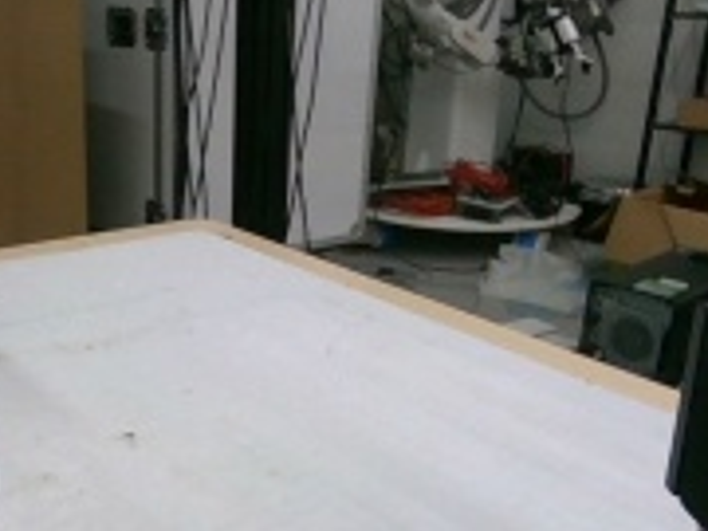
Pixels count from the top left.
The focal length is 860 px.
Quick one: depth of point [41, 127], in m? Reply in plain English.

Looking through the camera, point [41, 127] is about 2.013 m away.

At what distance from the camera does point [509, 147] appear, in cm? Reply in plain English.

The range from the camera to point [509, 147] is 370.9 cm.

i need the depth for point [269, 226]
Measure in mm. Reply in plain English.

In camera coordinates, point [269, 226] has a depth of 1585 mm.

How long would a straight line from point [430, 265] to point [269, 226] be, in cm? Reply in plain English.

As the crow flies, point [430, 265] to point [269, 226] is 139.2 cm.

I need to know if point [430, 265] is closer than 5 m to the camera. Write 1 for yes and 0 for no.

1

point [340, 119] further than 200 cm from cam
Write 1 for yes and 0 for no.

1

